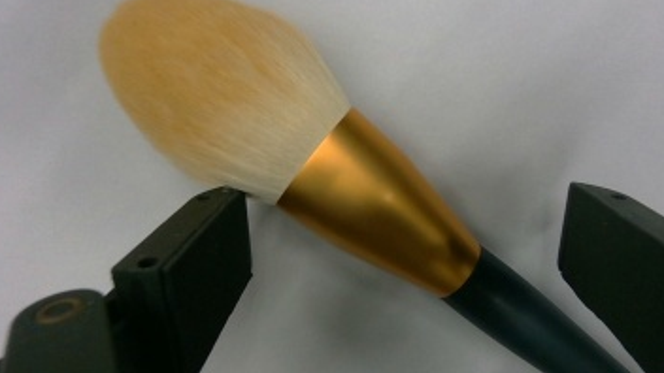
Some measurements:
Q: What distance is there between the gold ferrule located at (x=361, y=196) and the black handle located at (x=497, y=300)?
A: 4.0 cm.
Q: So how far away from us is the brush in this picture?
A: 8.0 cm.
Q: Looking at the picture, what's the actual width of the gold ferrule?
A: 2.2 cm.
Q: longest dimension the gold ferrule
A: 4.3 cm.
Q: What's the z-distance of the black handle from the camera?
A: 9.3 cm.
